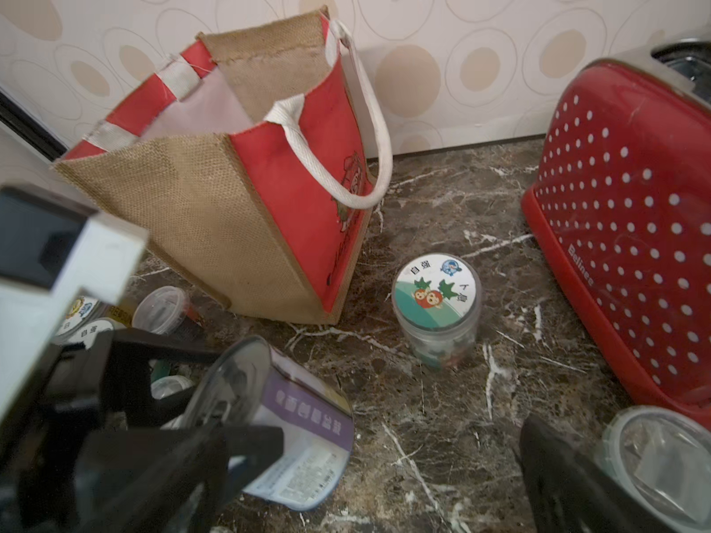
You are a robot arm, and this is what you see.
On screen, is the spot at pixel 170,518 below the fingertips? yep
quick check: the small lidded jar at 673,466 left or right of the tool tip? right
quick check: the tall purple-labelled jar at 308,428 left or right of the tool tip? left
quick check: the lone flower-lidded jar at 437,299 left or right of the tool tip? right
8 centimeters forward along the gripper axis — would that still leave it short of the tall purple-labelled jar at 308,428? nope
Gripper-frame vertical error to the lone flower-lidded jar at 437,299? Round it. 6 centimeters down
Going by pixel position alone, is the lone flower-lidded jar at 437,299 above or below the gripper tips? above
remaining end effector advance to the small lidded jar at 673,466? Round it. around 6 centimeters
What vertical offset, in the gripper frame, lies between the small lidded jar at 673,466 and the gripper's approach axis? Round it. 11 centimeters down
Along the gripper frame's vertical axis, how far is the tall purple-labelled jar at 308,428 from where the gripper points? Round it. 7 centimeters down
